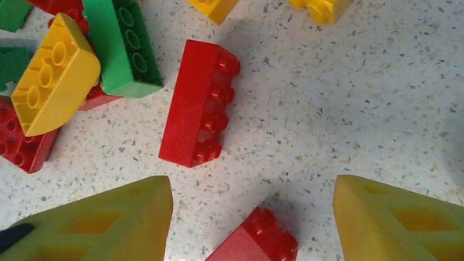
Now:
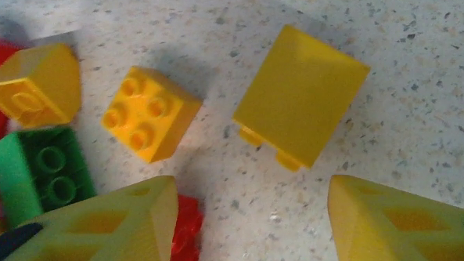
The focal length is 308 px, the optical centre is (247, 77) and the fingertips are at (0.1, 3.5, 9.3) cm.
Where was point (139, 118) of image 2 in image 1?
out of view
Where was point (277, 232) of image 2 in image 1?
[296, 80]
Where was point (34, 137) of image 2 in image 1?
out of view
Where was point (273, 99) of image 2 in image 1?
out of view
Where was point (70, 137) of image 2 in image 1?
[138, 10]
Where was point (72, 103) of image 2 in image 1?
out of view
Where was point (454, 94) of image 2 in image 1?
out of view
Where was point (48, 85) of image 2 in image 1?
out of view
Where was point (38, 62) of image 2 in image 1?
out of view
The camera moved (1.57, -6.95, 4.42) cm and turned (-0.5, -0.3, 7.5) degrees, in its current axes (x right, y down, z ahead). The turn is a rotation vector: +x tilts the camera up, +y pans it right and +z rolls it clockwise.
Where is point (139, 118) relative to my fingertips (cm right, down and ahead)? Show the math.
In image 1: out of view, so can't triangulate
Estimated depth ≈ 13.2 cm
Right of the camera = (x - centre x) × depth / focal length = (139 - 247) × 13.2 / 308 = -4.6 cm
Down from the camera = (y - centre y) × depth / focal length = (118 - 77) × 13.2 / 308 = 1.8 cm
From the fingertips = (right, down, depth) - fingertips = (-4.6, 1.8, 13.2) - (0.1, 3.5, 9.3) = (-4.7, -1.7, 3.9) cm
Would closing now pinch that exact spot? no
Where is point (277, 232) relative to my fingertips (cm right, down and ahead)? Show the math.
In image 1: (296, 80)
Lens distortion: small
Without the rotation = (296, 80) rotated by (0.5, 0.3, -7.5) degrees = (297, 71)
Disparity in y = 71 - 232 = -161 px
Pixels from centre = 71 - 77 = -6 px
Depth = (focal length × move down - pixels from centre × move ahead) / disparity = (308 × (-6.95) - (-6) × 4.42) / (-161) = (-2140.6 - (-26.52)) / (-161) = -2114.08 / (-161) = 13.1 cm
Right of the camera = (x - centre x) × depth / focal length = (277 - 247) × 13.1 / 308 = 1.3 cm
Down from the camera = (y - centre y) × depth / focal length = (232 - 77) × 13.1 / 308 = 6.6 cm
From the fingertips = (right, down, depth) - fingertips = (1.3, 6.6, 13.1) - (0.1, 3.5, 9.3) = (1.2, 3.1, 3.8) cm
Would closing now pinch that exact spot? no
